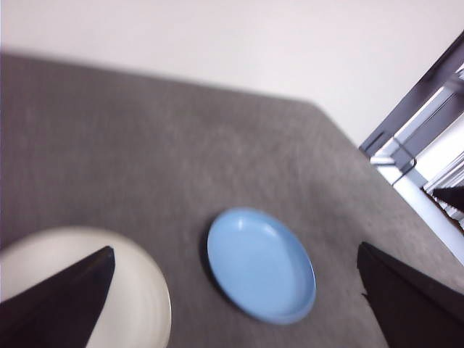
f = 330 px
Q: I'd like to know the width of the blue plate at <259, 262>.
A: about 201 millimeters
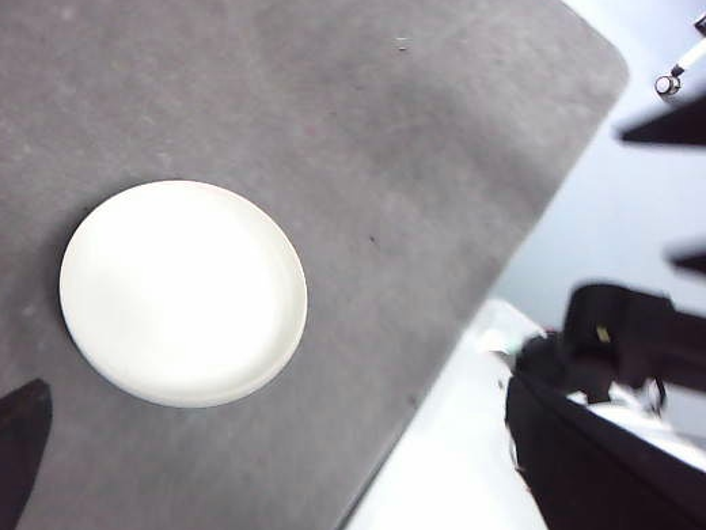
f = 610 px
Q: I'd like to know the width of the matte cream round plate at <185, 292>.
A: about 204 millimeters
